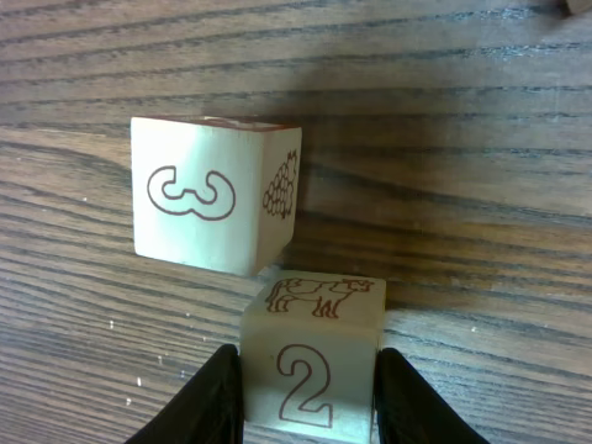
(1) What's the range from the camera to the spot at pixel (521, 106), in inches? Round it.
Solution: 4
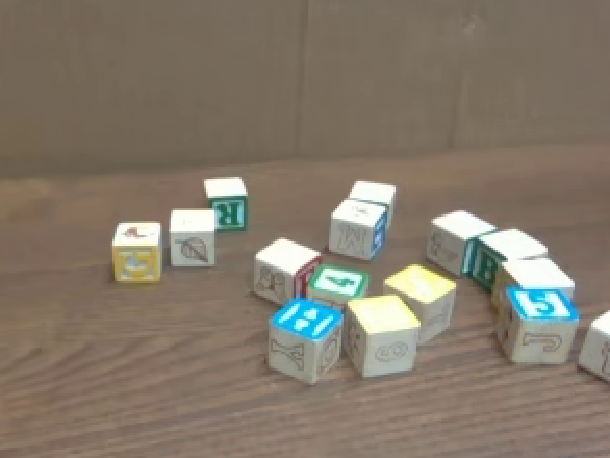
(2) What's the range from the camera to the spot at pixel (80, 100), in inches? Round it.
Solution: 23
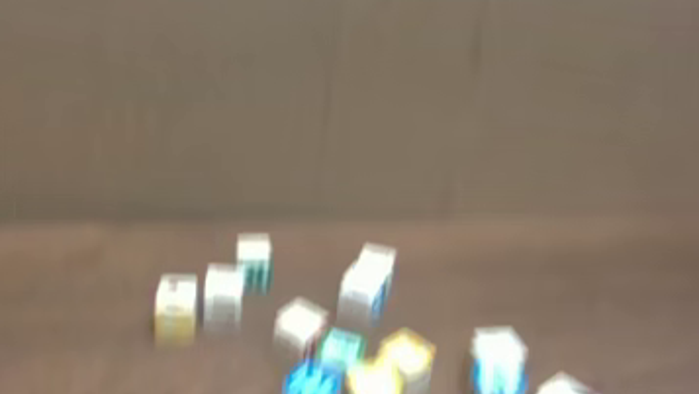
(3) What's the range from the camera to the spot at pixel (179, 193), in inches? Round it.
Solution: 26
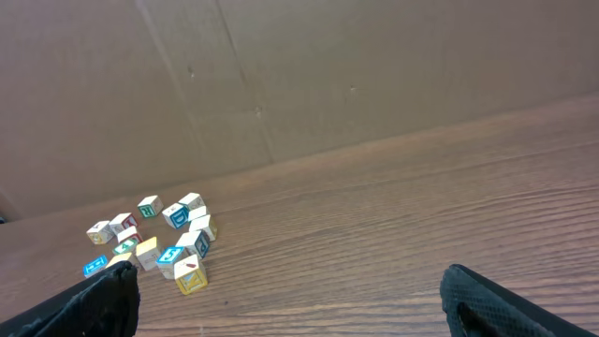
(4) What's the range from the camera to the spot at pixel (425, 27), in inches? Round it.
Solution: 20
